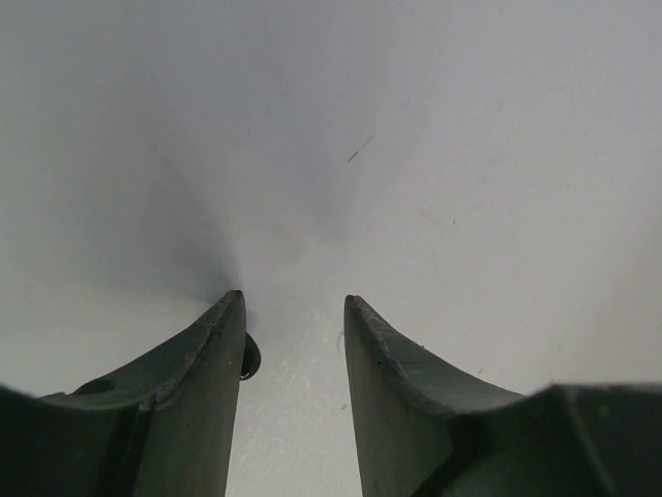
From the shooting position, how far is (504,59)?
0.168 m

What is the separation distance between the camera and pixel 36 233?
110 millimetres

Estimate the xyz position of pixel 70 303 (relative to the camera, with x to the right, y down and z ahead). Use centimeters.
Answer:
(-7.5, 1.6, 12.1)

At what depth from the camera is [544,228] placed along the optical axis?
8.72 inches

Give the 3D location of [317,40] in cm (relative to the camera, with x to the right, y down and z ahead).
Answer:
(-0.4, -6.0, 12.9)

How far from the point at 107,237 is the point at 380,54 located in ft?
0.327

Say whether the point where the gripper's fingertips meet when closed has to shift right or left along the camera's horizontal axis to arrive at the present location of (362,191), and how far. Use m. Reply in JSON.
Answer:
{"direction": "right", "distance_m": 0.026}

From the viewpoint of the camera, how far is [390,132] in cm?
15.5

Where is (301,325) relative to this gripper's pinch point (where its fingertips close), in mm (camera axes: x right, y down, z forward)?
(3, 11, 19)

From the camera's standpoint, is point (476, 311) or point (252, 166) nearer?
point (252, 166)

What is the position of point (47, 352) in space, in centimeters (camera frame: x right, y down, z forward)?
(-8.3, 3.0, 12.3)

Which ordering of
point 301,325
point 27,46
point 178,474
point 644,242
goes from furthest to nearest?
point 644,242 > point 301,325 > point 27,46 > point 178,474

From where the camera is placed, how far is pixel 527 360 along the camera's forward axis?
0.864ft

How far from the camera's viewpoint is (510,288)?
22.7 cm

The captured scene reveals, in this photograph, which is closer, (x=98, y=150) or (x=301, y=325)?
(x=98, y=150)

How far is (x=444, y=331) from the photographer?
213mm

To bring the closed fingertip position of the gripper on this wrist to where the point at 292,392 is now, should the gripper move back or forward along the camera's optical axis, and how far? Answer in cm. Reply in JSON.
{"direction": "forward", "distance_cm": 3.0}

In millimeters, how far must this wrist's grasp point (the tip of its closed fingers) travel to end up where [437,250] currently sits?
73

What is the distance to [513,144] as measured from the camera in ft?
0.617

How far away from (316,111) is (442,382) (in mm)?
91

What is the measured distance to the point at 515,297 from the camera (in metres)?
0.232

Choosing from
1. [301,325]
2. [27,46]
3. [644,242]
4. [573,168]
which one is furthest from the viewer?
[644,242]

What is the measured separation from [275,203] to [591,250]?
0.192 metres

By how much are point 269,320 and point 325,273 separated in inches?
1.04

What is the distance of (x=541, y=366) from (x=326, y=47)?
0.230 m

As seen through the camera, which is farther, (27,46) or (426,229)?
(426,229)

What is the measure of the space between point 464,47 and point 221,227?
0.104 m
